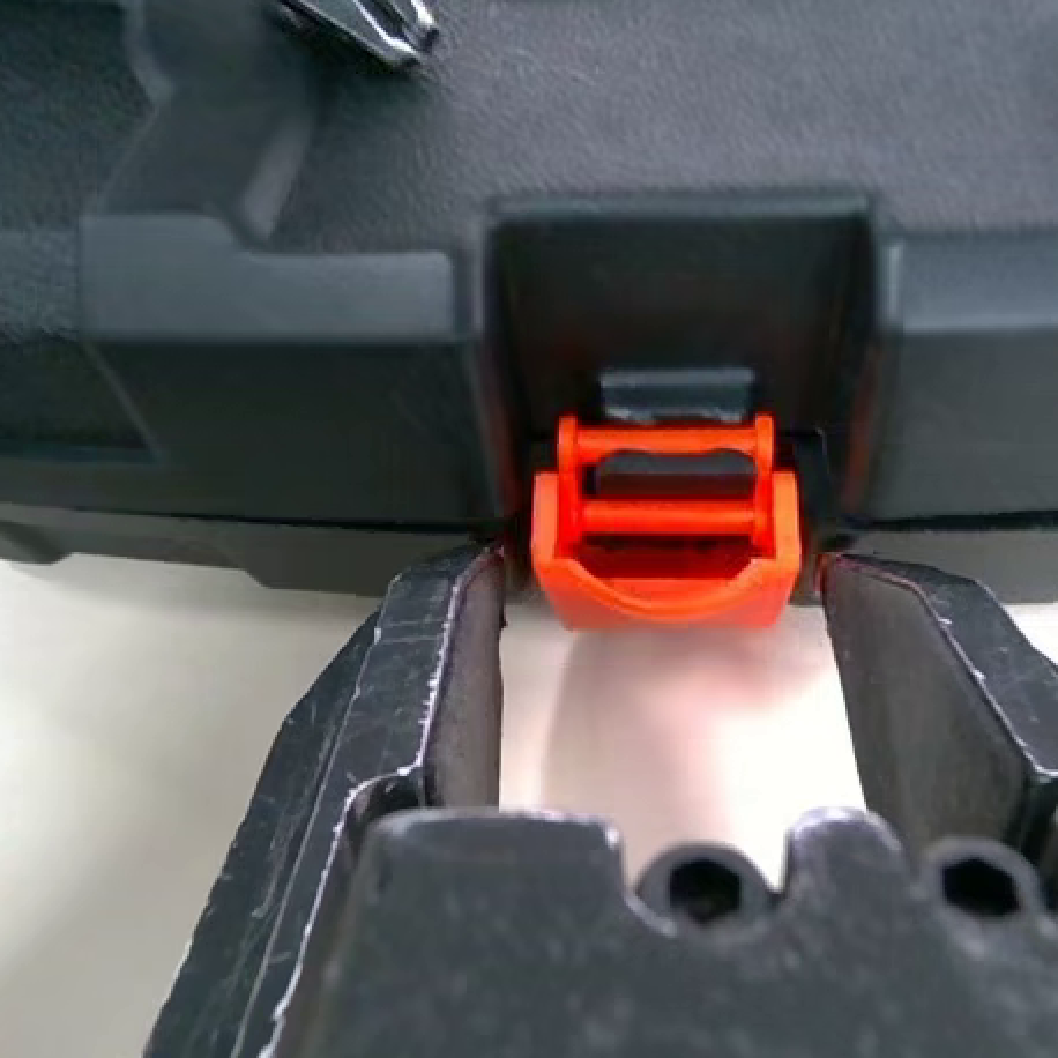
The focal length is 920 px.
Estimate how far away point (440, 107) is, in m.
0.092
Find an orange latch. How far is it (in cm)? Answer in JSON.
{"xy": [677, 555], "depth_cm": 10.1}
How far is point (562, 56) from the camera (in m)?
0.095
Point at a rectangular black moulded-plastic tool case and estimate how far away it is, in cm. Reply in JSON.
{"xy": [236, 294], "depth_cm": 8.1}
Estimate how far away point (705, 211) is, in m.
0.079
